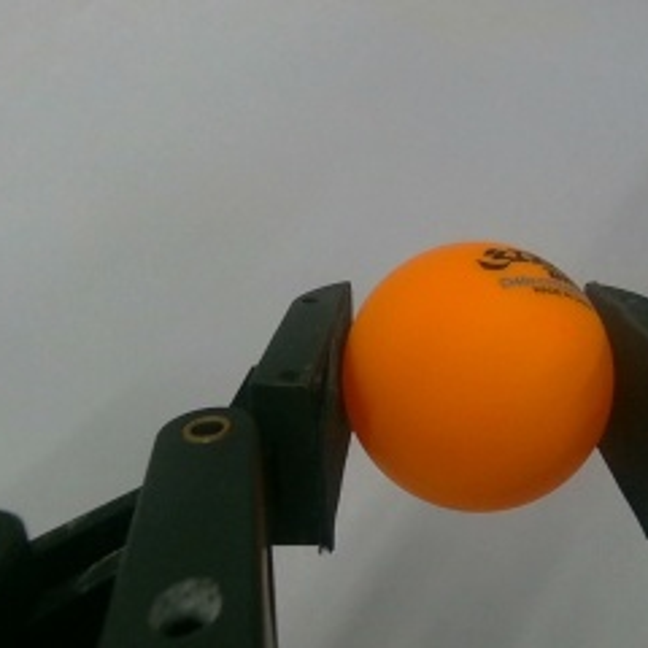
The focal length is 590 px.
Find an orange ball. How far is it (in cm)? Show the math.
Position in the image: (476, 352)
Endpoints: (344, 376), (611, 376)
Size in the image = 611 - 344 = 267 px
Actual size ≈ 4.0 cm
Distance from the camera = focal length · actual size / size in the image = 590 · 4.0 / 267 = 8.8 cm
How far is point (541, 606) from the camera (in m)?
0.155
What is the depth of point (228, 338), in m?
0.184
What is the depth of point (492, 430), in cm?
8.1
